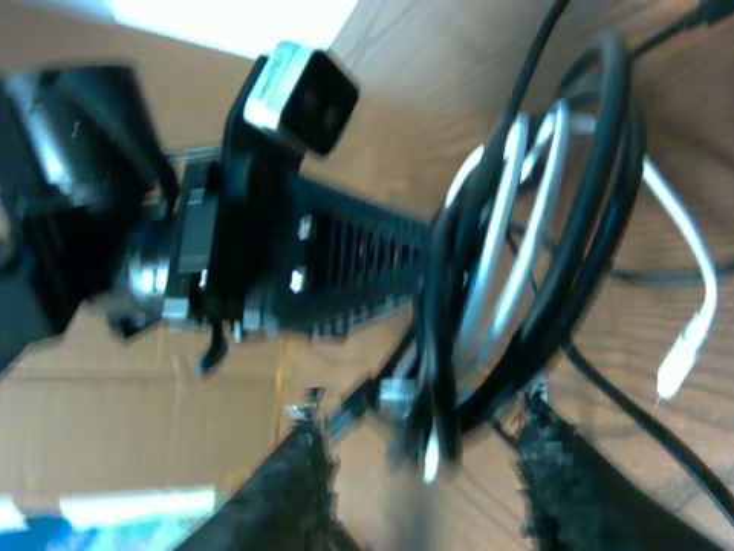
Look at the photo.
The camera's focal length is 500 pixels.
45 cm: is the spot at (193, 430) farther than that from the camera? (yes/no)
Yes
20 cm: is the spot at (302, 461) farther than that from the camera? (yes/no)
No
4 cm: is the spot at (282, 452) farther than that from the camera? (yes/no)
Yes
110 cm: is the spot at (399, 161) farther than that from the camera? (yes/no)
No
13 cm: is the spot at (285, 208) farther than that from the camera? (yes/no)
Yes
